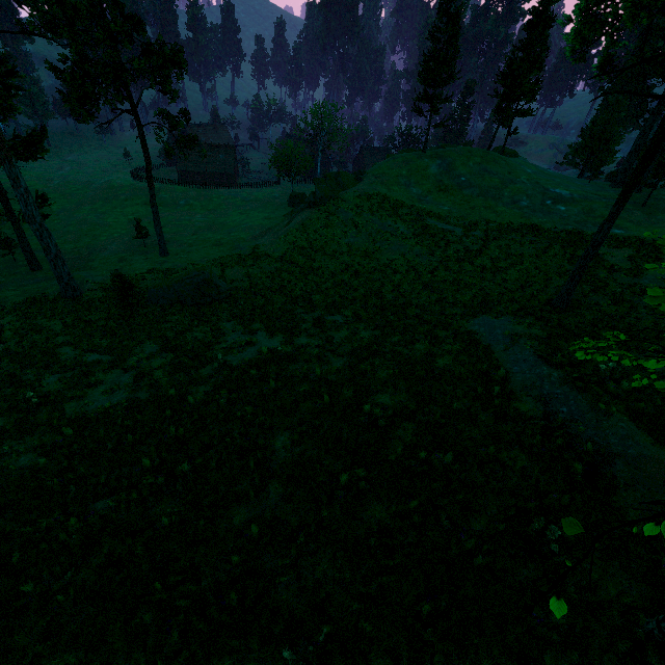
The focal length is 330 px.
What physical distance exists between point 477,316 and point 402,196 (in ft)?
76.7

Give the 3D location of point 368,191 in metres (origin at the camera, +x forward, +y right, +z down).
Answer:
(36.66, 3.95, -15.52)

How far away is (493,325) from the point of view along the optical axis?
17891mm

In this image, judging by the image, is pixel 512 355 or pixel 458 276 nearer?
pixel 512 355

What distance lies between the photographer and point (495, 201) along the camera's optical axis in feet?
123

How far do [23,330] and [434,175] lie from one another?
139 ft

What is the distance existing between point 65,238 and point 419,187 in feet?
154

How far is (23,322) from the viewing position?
933 inches

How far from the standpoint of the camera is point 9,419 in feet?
39.2

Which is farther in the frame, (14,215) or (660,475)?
(14,215)

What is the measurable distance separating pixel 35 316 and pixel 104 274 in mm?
9814

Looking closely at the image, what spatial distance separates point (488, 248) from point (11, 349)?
3343cm

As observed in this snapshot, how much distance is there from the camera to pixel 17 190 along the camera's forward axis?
24.1 metres

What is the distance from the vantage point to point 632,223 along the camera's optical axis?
3178 centimetres

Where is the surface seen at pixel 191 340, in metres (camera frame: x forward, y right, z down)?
(18.55, -7.85, 0.43)

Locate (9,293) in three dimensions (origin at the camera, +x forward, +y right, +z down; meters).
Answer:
(30.58, -29.67, -3.58)

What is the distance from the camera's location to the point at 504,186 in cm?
3903

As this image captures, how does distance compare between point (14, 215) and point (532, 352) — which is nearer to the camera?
point (532, 352)

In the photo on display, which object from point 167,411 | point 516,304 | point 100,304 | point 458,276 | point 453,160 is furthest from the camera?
point 453,160

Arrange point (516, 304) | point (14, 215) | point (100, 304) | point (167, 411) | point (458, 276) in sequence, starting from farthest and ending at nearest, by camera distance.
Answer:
point (14, 215) → point (100, 304) → point (458, 276) → point (516, 304) → point (167, 411)

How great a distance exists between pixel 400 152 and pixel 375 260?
26.5 metres

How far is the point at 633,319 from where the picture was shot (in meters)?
17.6

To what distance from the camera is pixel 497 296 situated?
2175cm
